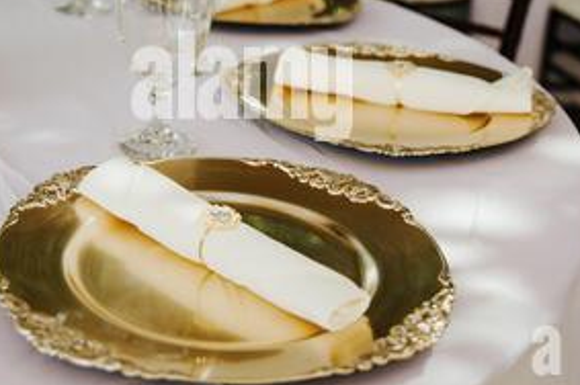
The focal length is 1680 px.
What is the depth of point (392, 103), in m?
1.49
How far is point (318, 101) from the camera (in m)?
1.49
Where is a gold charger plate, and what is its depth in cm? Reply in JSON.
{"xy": [203, 310], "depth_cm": 111.1}
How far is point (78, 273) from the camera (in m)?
1.15
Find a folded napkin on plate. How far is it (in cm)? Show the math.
Location: (224, 244)
Edges: (89, 173), (359, 316)
Apparent size = √((359 − 89)² + (316 − 173)²) = 306 px
Actual size ≈ 20.8 cm
Distance from the camera = focal length × actual size ÷ apparent size = 1680 × 20.8 ÷ 306 = 114.2 cm
